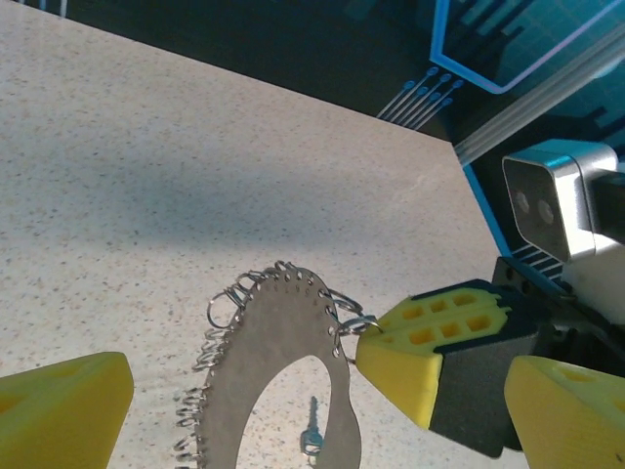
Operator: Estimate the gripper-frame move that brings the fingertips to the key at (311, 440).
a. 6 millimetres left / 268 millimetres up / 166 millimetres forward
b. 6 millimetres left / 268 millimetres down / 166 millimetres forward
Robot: b
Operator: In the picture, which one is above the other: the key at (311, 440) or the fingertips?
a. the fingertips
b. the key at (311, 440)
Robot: a
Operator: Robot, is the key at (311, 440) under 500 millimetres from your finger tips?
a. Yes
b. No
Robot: a
